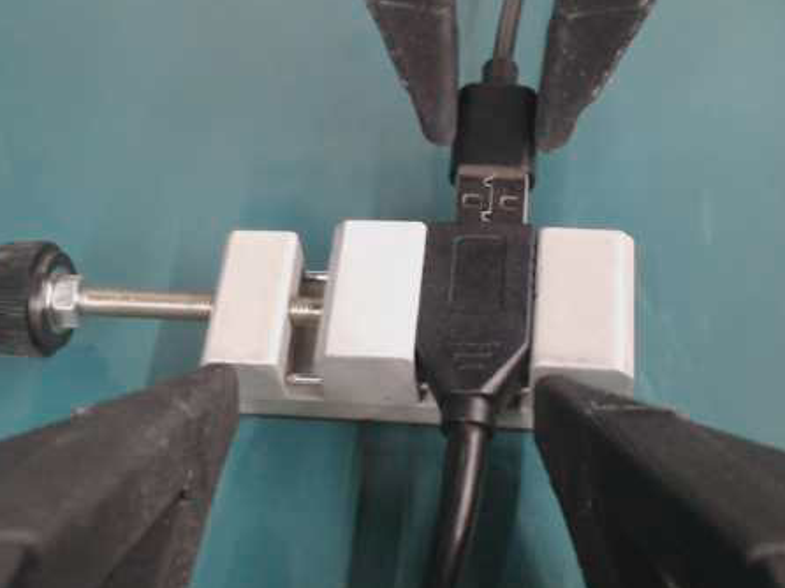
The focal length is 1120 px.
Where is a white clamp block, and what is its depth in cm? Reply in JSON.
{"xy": [261, 271], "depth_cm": 17.7}
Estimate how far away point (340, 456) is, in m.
0.18
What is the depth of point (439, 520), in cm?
15.8
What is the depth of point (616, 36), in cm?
16.2
